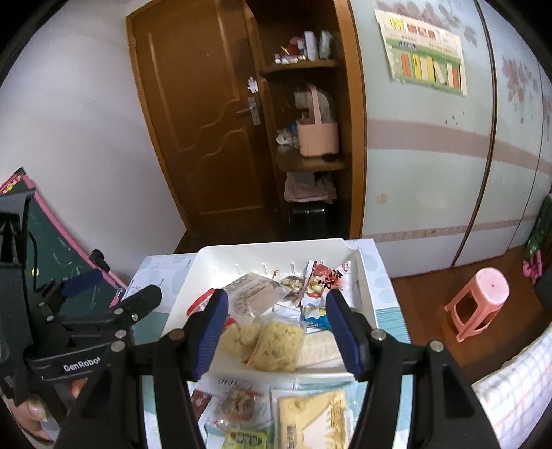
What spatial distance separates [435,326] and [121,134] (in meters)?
2.14

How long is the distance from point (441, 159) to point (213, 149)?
134.5 cm

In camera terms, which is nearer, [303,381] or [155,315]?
[303,381]

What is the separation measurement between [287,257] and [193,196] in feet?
4.54

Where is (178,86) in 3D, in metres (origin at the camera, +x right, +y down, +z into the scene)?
(-0.646, -1.001, 1.015)

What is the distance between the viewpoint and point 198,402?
0.24 meters

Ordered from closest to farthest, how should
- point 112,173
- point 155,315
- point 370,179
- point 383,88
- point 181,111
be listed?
point 155,315 → point 383,88 → point 370,179 → point 112,173 → point 181,111

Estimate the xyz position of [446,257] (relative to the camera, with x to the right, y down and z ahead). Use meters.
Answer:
(1.059, 0.122, 0.998)

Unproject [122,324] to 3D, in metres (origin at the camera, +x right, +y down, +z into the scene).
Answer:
(-0.094, 0.052, 0.095)

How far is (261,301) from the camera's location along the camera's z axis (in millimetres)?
337

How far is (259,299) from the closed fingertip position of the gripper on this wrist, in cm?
21.9

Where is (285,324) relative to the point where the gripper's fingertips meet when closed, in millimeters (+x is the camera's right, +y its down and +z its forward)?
(13, 97, 180)

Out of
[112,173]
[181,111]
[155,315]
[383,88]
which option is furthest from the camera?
[181,111]

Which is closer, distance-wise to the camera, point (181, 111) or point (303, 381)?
point (303, 381)

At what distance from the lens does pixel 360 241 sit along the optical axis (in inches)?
19.13

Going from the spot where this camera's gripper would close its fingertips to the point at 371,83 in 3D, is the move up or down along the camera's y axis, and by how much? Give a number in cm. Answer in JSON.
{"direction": "up", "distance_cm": 55.5}

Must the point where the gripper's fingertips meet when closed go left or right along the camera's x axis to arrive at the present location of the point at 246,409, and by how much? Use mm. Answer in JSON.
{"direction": "left", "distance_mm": 44}

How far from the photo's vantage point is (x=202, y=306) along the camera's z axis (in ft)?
1.24

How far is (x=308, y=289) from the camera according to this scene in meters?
0.36

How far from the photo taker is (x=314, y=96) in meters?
0.69

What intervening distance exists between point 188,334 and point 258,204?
1.54 meters

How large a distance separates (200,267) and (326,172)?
1034 millimetres

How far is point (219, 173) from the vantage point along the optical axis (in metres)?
1.44

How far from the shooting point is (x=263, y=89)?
1036 millimetres

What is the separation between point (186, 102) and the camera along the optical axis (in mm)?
1098

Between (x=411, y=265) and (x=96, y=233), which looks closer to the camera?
(x=96, y=233)

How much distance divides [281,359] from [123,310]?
0.763 feet
